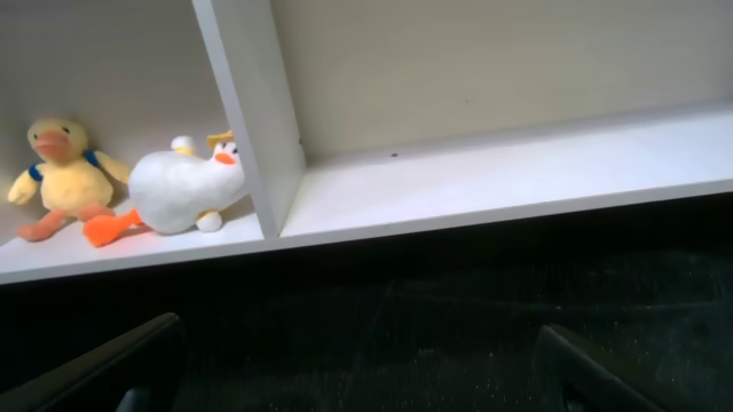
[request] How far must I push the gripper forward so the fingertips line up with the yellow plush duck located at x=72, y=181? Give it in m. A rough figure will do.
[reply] Approximately 0.29 metres
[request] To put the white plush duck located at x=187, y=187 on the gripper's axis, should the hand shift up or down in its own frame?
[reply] Down
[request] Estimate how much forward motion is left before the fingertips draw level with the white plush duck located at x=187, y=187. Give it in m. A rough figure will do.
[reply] Approximately 0.22 metres
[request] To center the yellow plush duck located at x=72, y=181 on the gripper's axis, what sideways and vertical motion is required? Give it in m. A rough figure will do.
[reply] Left 0.32 metres / down 0.09 metres
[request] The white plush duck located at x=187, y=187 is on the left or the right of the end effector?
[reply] Left
